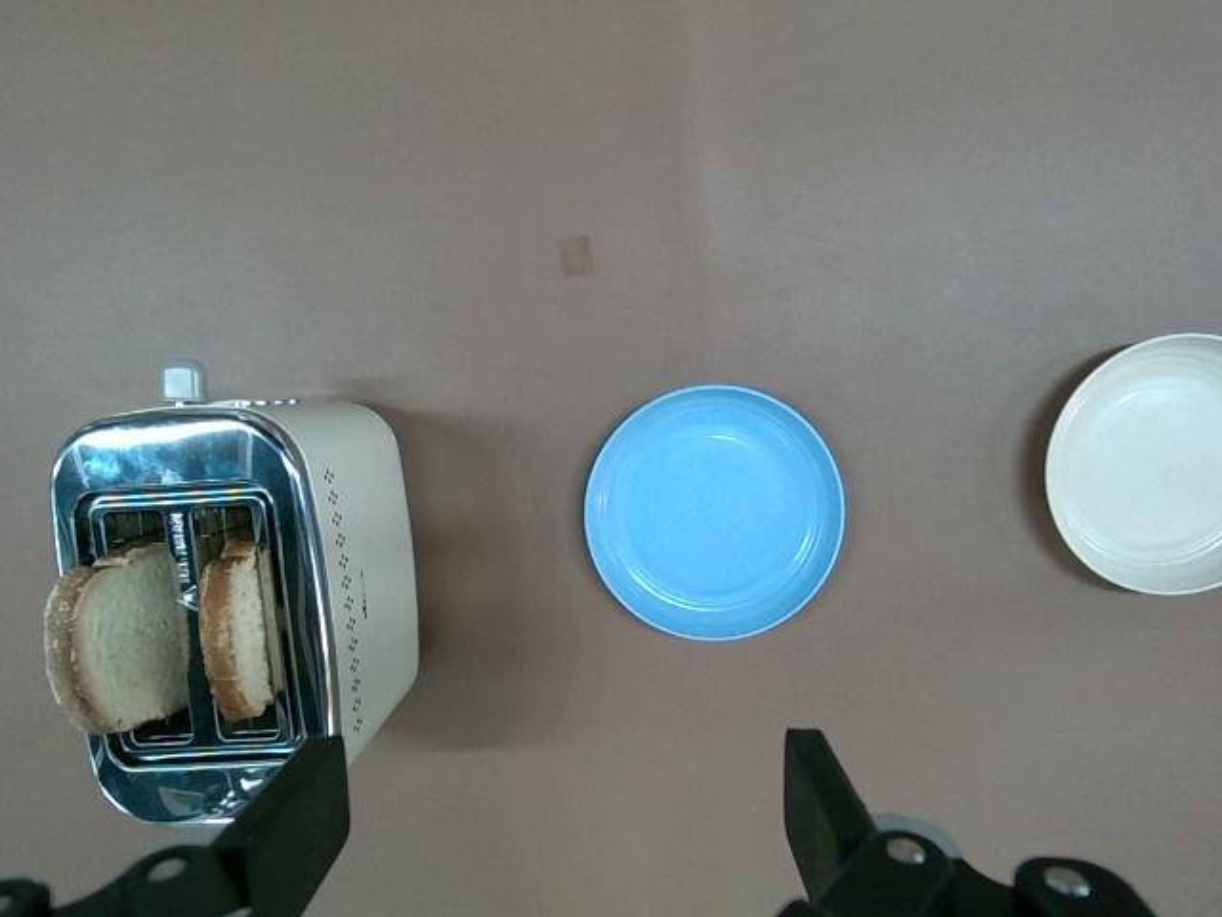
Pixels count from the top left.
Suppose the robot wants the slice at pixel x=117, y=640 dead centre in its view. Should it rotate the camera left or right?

left

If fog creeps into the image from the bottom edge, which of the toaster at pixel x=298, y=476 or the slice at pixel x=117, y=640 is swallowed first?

the slice

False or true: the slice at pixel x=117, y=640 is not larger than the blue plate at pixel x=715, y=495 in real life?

true

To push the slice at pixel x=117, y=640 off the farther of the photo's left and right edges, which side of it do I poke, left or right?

left

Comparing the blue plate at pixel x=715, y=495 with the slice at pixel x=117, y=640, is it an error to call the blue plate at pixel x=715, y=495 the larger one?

no

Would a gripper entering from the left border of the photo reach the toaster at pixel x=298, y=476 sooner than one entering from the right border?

yes

